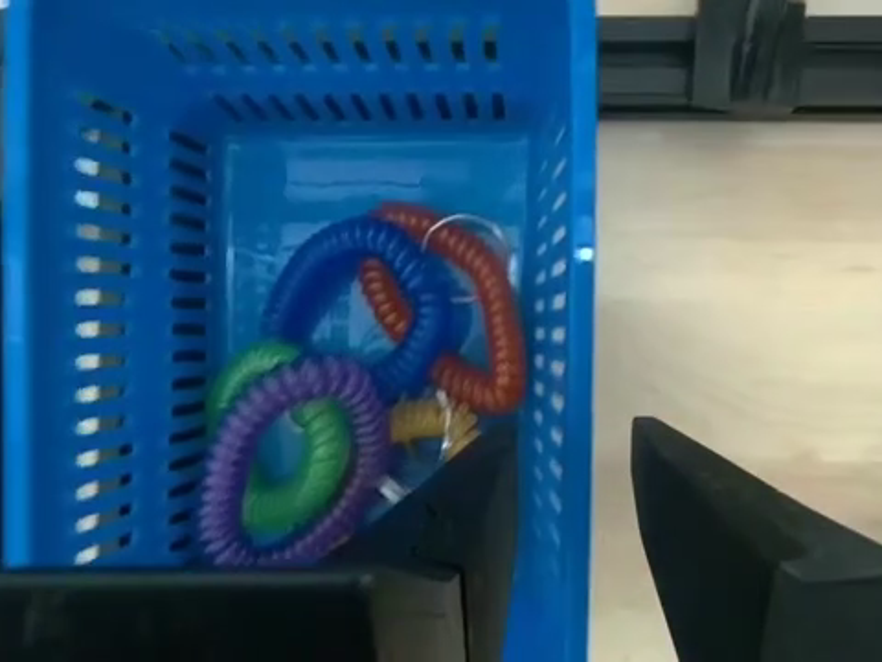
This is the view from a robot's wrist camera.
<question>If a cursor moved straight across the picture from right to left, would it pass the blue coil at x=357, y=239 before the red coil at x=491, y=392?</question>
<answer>no</answer>
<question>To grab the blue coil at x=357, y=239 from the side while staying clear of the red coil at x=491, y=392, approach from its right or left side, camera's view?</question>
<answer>left</answer>
